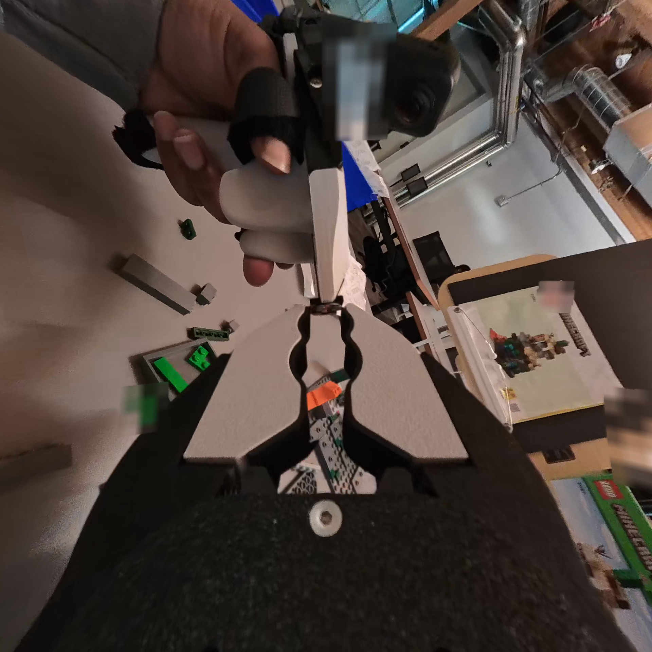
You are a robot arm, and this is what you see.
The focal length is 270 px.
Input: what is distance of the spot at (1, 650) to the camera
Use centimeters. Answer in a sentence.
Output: The range from the camera to the spot at (1, 650) is 9.3 centimetres.
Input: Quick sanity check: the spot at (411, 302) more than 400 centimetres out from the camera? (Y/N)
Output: N
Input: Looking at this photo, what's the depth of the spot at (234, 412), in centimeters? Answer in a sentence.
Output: Seen from the camera, the spot at (234, 412) lies at a depth of 7.4 centimetres.
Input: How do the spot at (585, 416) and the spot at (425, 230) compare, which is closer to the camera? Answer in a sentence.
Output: Of the spot at (585, 416) and the spot at (425, 230), the shallower in depth is the spot at (585, 416).
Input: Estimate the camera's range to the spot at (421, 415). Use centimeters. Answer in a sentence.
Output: The spot at (421, 415) appears at a camera distance of 7.3 centimetres.
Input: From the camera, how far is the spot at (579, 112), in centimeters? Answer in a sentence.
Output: The camera's distance to the spot at (579, 112) comes out to 319.9 centimetres.
